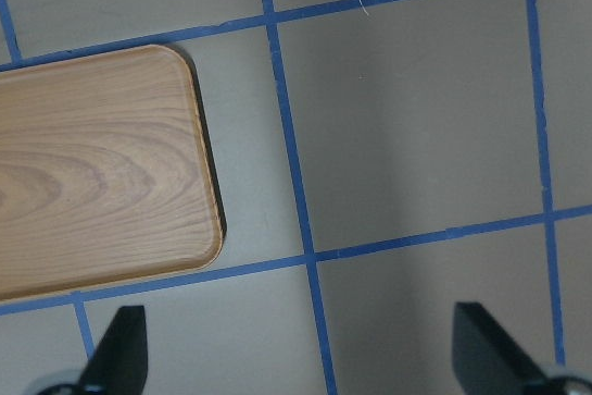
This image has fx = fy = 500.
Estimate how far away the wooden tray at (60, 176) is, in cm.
50.0
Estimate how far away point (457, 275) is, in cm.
51.3
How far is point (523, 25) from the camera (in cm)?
47.1
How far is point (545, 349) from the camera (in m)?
0.527
